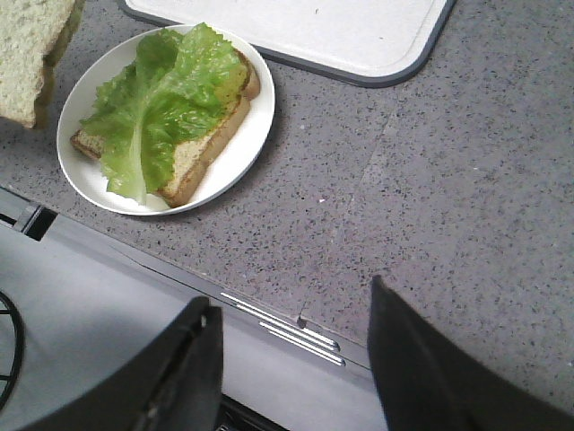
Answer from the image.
Prompt: If someone accidentally deleted half the image and the lettuce survived, which half went, left or right?
Response: right

Prompt: After a vertical flip (top swapped with bottom), which half of the image would the lettuce be in, left or right?
Response: left

